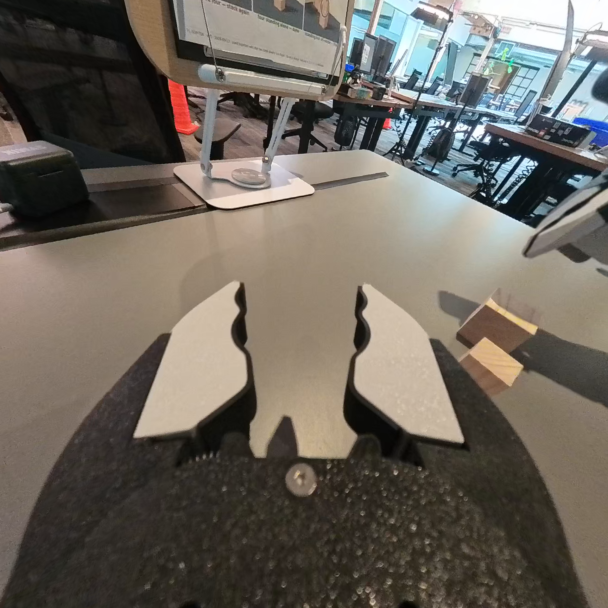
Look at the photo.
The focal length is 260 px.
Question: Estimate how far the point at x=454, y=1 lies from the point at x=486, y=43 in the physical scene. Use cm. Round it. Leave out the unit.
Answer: 97

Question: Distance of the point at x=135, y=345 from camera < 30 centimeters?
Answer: Yes

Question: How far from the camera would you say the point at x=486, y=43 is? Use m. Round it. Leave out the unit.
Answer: 4.78

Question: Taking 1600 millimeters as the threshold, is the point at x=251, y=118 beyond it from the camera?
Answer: Yes

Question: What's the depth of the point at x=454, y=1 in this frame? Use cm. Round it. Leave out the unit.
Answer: 438

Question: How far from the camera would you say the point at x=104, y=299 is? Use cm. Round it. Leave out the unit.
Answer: 24

